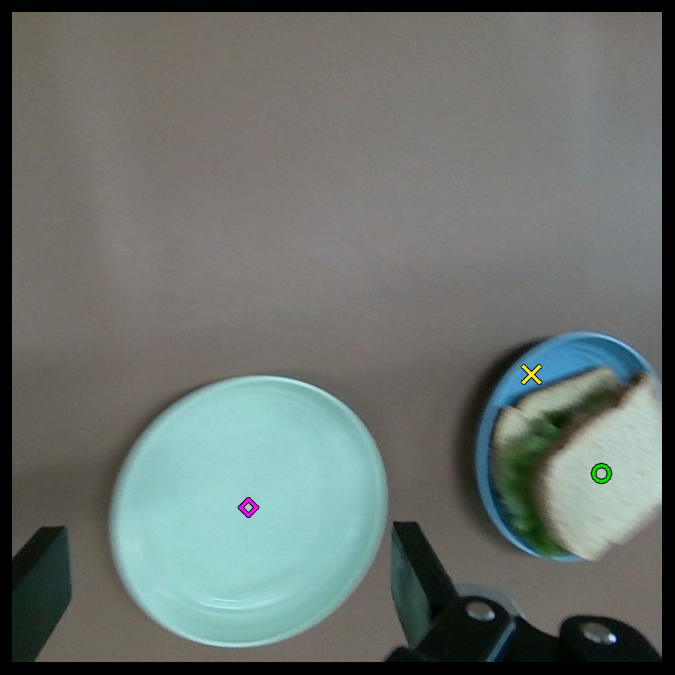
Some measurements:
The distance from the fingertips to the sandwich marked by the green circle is 40 cm.
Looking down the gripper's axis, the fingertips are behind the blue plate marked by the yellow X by 30 cm.
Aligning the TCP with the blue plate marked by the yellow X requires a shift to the right.
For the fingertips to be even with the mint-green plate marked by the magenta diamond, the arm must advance 24 cm.
